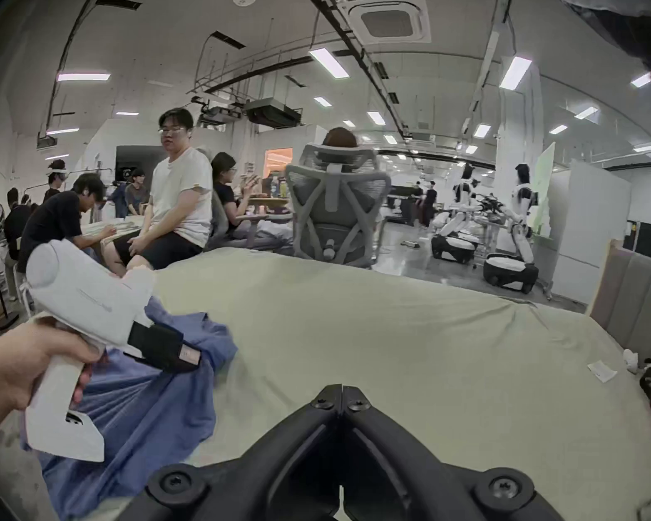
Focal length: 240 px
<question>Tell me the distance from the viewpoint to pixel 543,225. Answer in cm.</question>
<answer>~233.0 cm</answer>
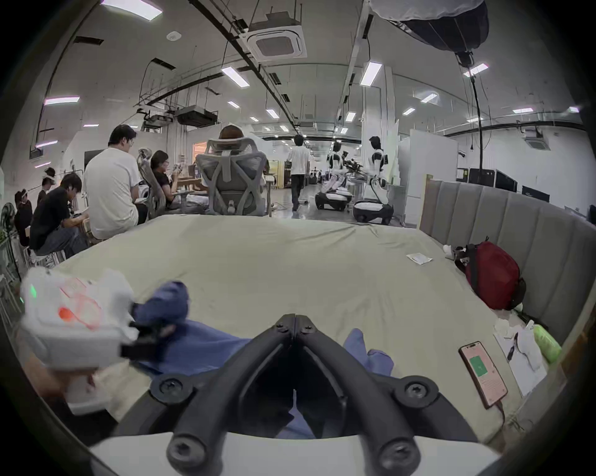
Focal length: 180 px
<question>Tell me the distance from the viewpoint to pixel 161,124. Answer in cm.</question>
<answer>~474.7 cm</answer>
